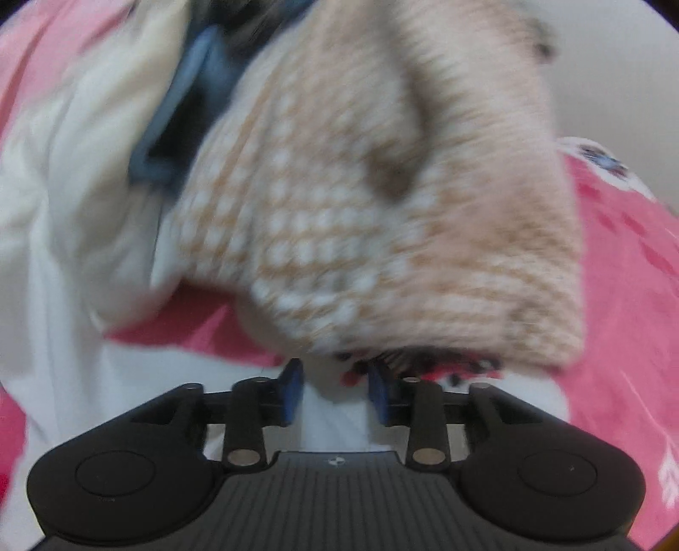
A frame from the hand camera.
Prompt: What's the depth of the spot at pixel [414, 77] in this frame (cm)? Leave out the unit.
Response: 13.2

Prompt: How far is the spot at pixel [318, 200] from the spot at pixel [291, 83] (cm)? Leave out the unit.
Response: 6.7

Prompt: Find which of the spot at pixel [433, 404] and the spot at pixel [468, 302] lies farther from the camera.
Response: spot at pixel [468, 302]

Prompt: is the spot at pixel [145, 243] more distant from the lens than the spot at pixel [110, 209]
(yes/no)
Response: Yes.

Prompt: If I'm looking through this camera, how far away is the spot at pixel [318, 200] (cm)? Leave out the unit.
Response: 14.4

Prompt: Estimate the camera's range to the spot at pixel [291, 83]. In cm, please. Leave out the unit.
Response: 13.8

